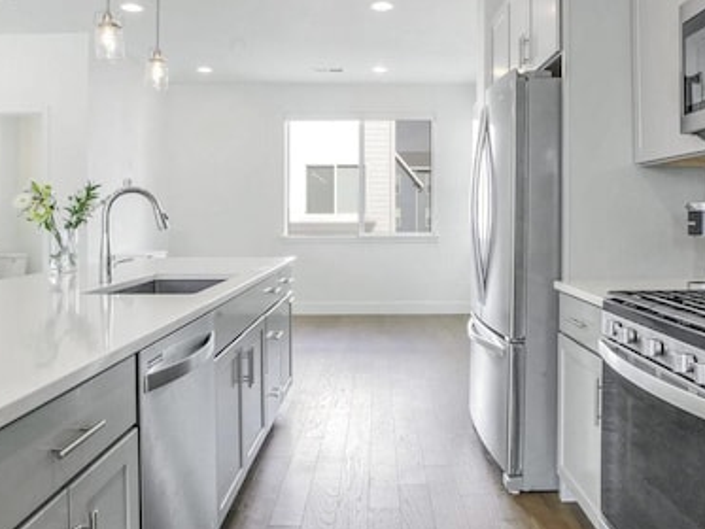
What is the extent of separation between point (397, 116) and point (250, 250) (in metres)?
2.32

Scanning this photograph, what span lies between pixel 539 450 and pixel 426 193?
211 inches

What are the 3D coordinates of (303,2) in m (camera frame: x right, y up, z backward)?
(-0.35, 1.91, -4.83)

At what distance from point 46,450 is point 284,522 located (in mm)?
1533

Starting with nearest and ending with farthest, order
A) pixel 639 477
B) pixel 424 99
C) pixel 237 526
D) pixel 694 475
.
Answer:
pixel 694 475, pixel 639 477, pixel 237 526, pixel 424 99

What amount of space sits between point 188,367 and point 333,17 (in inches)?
159

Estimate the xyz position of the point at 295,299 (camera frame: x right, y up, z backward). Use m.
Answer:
(-0.64, -0.40, -7.76)

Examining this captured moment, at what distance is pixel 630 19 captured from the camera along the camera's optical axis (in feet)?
8.32

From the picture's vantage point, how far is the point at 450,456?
310cm

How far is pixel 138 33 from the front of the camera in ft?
19.2

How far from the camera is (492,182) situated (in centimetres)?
288

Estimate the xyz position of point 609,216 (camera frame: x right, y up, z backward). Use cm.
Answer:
(102, 19, -258)

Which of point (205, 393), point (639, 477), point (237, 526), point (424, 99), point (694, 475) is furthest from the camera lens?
point (424, 99)

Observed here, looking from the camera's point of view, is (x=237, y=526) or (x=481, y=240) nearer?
(x=237, y=526)

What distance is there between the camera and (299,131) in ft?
25.9

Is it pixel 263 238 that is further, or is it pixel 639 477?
pixel 263 238

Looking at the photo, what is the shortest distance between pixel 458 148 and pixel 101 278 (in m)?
5.58

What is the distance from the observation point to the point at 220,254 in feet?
26.1

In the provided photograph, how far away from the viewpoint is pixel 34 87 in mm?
6037

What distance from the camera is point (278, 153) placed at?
779 cm

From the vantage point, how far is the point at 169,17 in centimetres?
530

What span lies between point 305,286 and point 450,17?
374 centimetres

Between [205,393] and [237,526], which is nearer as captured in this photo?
[205,393]
